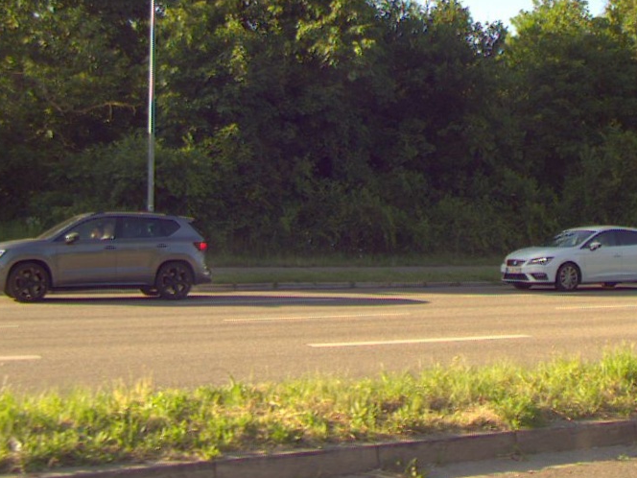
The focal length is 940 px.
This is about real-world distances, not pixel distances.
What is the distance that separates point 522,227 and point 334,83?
969 centimetres

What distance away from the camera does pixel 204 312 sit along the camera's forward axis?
556 inches

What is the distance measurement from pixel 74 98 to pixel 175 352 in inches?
891

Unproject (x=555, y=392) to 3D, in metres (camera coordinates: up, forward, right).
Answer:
(-1.03, 6.71, 1.67)

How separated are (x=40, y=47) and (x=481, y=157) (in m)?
18.1

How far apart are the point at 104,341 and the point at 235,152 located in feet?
62.6

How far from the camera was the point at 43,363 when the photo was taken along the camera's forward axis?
8666mm

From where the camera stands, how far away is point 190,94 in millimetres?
28700

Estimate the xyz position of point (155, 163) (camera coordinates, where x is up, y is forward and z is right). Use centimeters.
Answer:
(204, 2629, -455)

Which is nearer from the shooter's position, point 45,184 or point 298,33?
point 45,184

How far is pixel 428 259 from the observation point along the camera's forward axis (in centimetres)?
2893

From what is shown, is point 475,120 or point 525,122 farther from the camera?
point 525,122

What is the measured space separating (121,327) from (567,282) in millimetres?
12354

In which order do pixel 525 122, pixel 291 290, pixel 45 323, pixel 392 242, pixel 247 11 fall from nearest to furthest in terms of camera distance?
pixel 45 323 → pixel 291 290 → pixel 392 242 → pixel 247 11 → pixel 525 122

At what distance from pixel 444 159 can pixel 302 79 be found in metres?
6.43

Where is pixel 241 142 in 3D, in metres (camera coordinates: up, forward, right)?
(2.70, 27.31, -2.25)

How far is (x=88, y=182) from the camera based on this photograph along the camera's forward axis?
29046mm

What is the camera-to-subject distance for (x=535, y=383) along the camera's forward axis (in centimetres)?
688

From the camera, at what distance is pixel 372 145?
3365 centimetres

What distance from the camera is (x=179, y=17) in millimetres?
29284

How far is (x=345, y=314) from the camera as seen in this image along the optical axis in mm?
14129

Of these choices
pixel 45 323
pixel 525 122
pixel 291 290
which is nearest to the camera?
pixel 45 323

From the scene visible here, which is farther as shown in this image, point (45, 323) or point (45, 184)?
point (45, 184)
